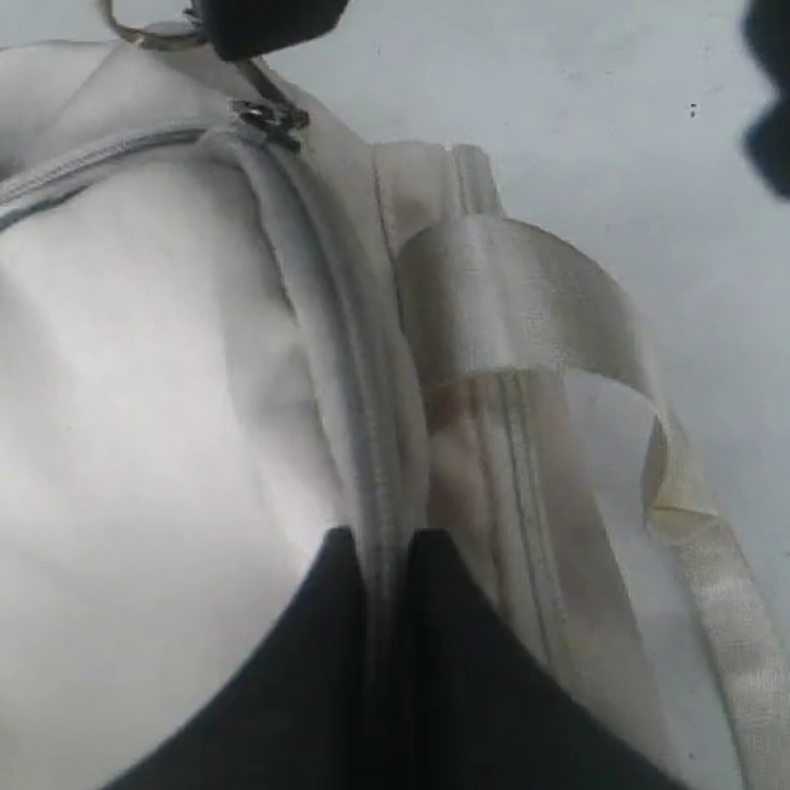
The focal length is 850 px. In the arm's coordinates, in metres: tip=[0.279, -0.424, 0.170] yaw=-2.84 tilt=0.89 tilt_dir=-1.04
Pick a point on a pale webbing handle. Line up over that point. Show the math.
Pale webbing handle: pixel (520, 301)
Going straight down, the gripper lands at: (527, 716)
Gap right in the image ≈ 0.021 m
Gap up in the image ≈ 0.050 m
Image right, in the arm's axes = (cos(yaw), sin(yaw)) = (cos(-2.84), sin(-2.84)) = (-0.955, -0.297)
Image up, in the arm's axes = (-sin(yaw), cos(yaw)) = (0.297, -0.955)
Move = gap right * image right + gap up * image up = 0.021 * (-0.955, -0.297) + 0.050 * (0.297, -0.955) = (-0.005, -0.054) m
New position = tip + move = (0.279, -0.424) + (-0.005, -0.054) = (0.274, -0.478) m
Distance to move = sqrt((-0.005)^2 + (-0.054)^2) = 0.054 m
Lined up before the move (within 0.02 m)? 0.054 >= 0.02, so no
